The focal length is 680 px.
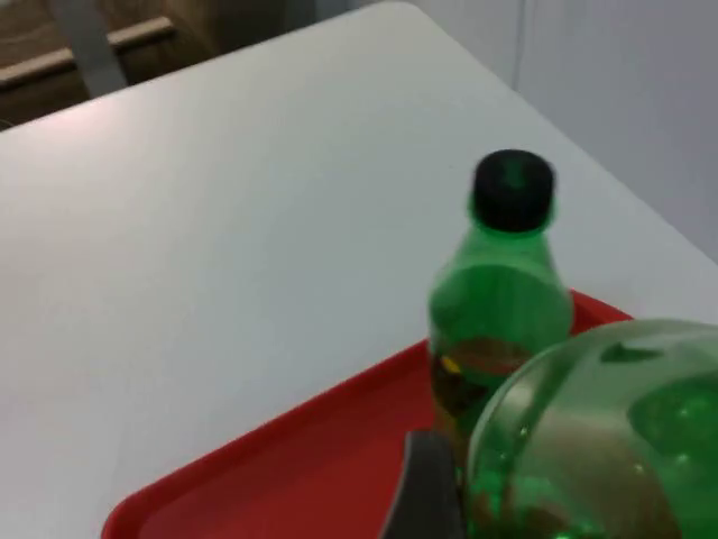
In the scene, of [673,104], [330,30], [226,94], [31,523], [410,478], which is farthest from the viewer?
[330,30]

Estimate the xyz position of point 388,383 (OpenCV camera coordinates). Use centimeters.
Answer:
(2.1, 6.4, 46.2)

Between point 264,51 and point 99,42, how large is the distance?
512 mm

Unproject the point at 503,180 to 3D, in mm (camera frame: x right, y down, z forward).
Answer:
(51, -38, 239)

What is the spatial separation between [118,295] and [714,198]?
1.459 ft

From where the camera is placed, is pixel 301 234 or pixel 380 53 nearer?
pixel 301 234

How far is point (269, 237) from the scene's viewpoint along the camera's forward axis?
0.563 meters

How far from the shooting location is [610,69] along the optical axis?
52.6 cm

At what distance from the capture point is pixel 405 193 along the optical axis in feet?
1.920

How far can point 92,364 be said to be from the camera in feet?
1.624

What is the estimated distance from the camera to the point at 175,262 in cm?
55.2

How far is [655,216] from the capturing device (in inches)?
21.61

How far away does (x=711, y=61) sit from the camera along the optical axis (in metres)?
0.436

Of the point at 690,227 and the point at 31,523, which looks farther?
the point at 690,227

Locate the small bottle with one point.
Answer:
(498, 303)

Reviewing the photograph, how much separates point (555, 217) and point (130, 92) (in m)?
0.442

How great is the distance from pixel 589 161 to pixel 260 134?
0.980 ft

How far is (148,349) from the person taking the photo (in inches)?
19.66
